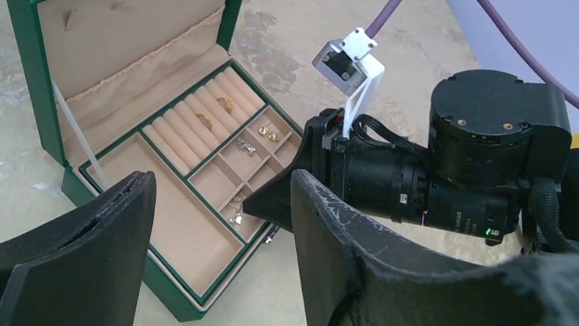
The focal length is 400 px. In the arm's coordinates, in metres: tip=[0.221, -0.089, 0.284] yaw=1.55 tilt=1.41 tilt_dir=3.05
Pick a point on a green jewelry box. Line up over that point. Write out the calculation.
Green jewelry box: at (150, 103)
Spot straight below the gripper: (111, 286)
Error right in the image ≈ 0.003 m
Error up in the image ≈ 0.162 m
Image right, in the arm's axes = (cos(yaw), sin(yaw)) = (cos(1.55), sin(1.55)) = (0.021, 1.000)
Image up, in the arm's axes = (-sin(yaw), cos(yaw)) = (-1.000, 0.021)
Move = error right × image right + error up × image up = 0.003 × (0.021, 1.000) + 0.162 × (-1.000, 0.021) = (-0.162, 0.006) m
Target = tip + move = (0.221, -0.089) + (-0.162, 0.006) = (0.059, -0.083) m
Length of the move = √((-0.162)² + 0.006²) = 0.162 m
Lined up before the move (within 0.02 m)? 0.162 ≥ 0.02, so no
